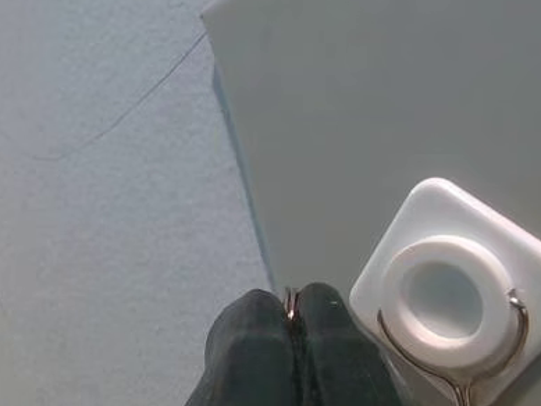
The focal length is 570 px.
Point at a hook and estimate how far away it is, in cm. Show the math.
Pixel: (456, 356)
Edge pixels: (365, 265), (523, 370)
Apparent span = sqrt((523 - 365)**2 + (370 - 265)**2) = 190 px
True span ~ 3.9 cm
Depth = focal length * true span / apparent span = 570 * 3.9 / 190 = 11.7 cm
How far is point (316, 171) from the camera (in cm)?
14.1
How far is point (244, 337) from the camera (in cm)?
7.8
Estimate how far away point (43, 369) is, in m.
0.269
